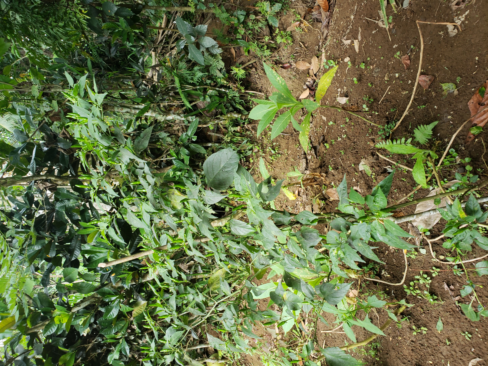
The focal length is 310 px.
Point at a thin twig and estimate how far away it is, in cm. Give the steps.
Location: (418, 71)
Endpoints: (391, 134), (433, 22)
Size in pixels = sqrt((433 - 391)**2 + (134 - 22)**2) = 120 px
Real size ~ 30.1 cm
Distance = focal length * real size / size in pixels = 310 * 30.1 / 120 = 77.8 cm
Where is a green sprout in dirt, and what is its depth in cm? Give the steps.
Location: (292, 106)
Endpoints: (249, 113), (379, 125)
Size in pixels = sqrt((379 - 249)**2 + (125 - 113)**2) = 131 px
Real size ~ 27.0 cm
Distance = focal length * real size / size in pixels = 310 * 27.0 / 131 = 63.9 cm
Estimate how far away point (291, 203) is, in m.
1.03
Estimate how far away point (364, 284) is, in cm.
83.4
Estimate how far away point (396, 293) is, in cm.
78.8
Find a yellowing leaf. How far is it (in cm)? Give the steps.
Location: (325, 83)
Endpoints: (315, 100), (334, 66)
Size in pixels = sqrt((334 - 315)**2 + (100 - 66)**2) = 39 px
Real size ~ 9.0 cm
Distance = focal length * real size / size in pixels = 310 * 9.0 / 39 = 71.5 cm
